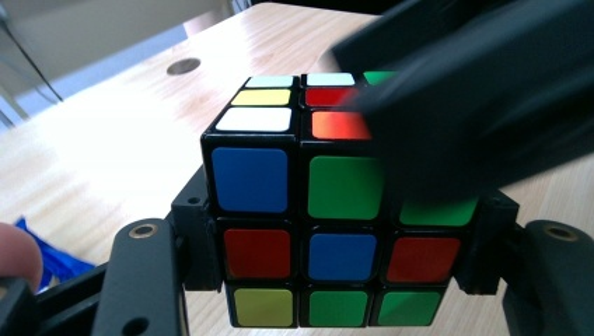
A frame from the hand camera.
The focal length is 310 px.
Query: Which one is more in the foreground, the point at (370, 72) or the point at (434, 268)?
Result: The point at (434, 268).
Query: How much farther from the viewer is the point at (17, 38) than the point at (87, 140) in centimetres?
Result: 82 centimetres.
Query: Who's closer to the camera, the point at (233, 312) or the point at (185, 41)?
Result: The point at (233, 312).
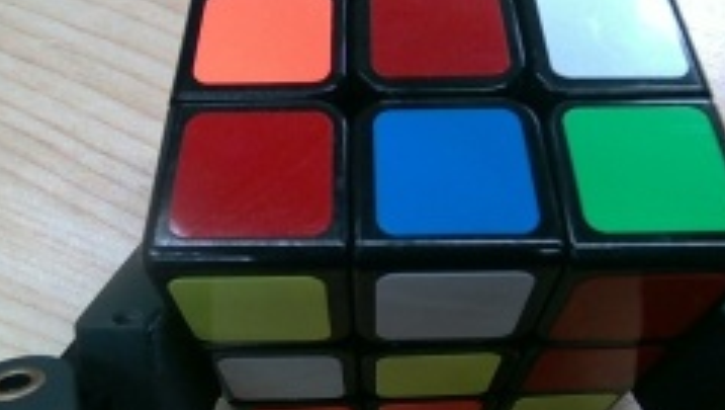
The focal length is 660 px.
Query: Who's closer to the camera, the point at (450, 335) or the point at (65, 208)?
Result: The point at (450, 335).
